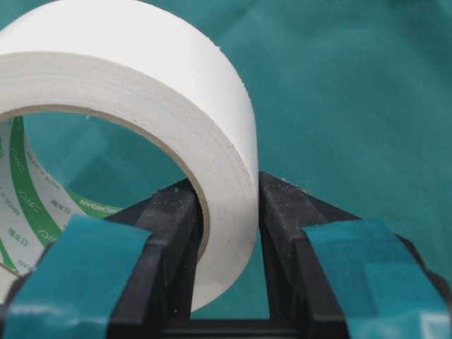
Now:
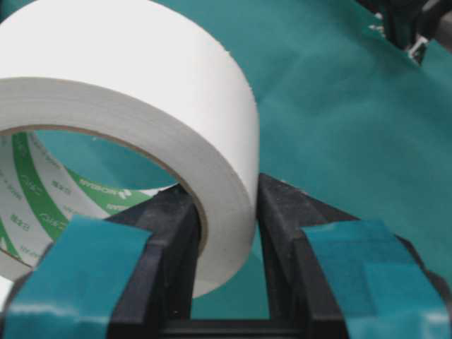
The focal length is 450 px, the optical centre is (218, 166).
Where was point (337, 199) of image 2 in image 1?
[320, 134]
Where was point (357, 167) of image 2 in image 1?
[346, 102]
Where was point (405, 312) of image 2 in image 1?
on the gripper
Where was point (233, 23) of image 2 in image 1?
out of view
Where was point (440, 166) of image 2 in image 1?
[434, 112]
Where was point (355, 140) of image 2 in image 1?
[349, 72]
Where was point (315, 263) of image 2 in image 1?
on the gripper
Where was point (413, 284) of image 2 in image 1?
on the gripper
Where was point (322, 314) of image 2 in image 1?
on the gripper
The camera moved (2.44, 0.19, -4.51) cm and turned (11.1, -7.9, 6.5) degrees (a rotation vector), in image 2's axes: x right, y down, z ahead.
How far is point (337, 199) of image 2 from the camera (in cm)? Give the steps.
In image 1: (320, 134)
Lens distortion: small
With the camera's turn undone = (320, 134) rotated by (-11.1, 7.9, -6.5) degrees = (389, 206)
Shift in x = 389 - 337 = 52 px
Pixels from centre = 389 - 218 = 171 px
Depth = (focal length × move right - pixels from centre × move ahead) / shift = (450 × 2.44 - 171 × (-4.51)) / 52 = (1098 - (-771.21)) / 52 = 1869.21 / 52 = 35.9 cm
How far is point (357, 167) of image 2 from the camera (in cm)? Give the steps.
In image 1: (346, 102)
Lens distortion: small
With the camera's turn undone = (346, 102) rotated by (-11.1, 7.9, -6.5) degrees = (411, 170)
Shift in x = 411 - 357 = 54 px
Pixels from centre = 411 - 218 = 193 px
Depth = (focal length × move right - pixels from centre × move ahead) / shift = (450 × 2.44 - 193 × (-4.51)) / 54 = (1098 - (-870.43)) / 54 = 1968.43 / 54 = 36.5 cm
